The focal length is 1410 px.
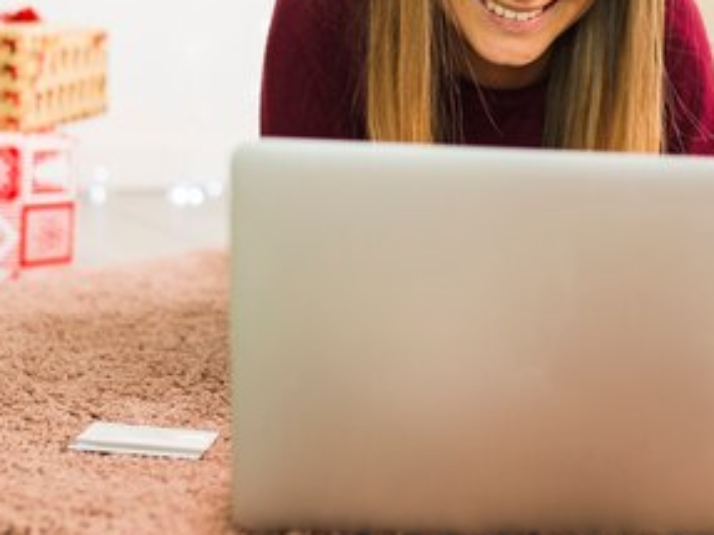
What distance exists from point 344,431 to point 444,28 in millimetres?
580

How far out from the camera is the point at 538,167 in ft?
2.41

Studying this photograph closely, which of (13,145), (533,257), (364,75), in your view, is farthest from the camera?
(13,145)

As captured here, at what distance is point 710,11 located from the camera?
265cm

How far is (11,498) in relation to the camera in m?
1.00

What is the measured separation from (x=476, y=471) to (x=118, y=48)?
7.19 feet

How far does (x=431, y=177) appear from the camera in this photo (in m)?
0.74

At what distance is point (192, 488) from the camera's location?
3.32ft

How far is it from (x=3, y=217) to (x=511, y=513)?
3.94 feet

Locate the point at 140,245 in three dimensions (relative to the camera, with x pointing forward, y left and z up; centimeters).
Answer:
(225, 33, 4)

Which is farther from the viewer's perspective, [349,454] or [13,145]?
[13,145]

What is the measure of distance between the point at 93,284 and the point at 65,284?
0.11ft

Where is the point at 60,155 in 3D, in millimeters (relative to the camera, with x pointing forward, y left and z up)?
(1958, 398, 153)

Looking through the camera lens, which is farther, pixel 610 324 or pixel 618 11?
pixel 618 11

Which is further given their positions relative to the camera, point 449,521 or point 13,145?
point 13,145

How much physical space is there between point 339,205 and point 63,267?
1308 mm

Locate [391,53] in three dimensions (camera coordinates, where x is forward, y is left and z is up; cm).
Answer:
(128, -3, 19)

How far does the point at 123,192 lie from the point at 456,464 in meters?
2.17

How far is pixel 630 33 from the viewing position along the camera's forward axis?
4.15ft

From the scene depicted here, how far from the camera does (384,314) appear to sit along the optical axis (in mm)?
778

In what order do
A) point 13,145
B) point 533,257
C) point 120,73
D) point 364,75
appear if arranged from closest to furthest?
point 533,257 < point 364,75 < point 13,145 < point 120,73

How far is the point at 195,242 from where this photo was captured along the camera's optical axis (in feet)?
7.49

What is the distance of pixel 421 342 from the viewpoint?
79 centimetres
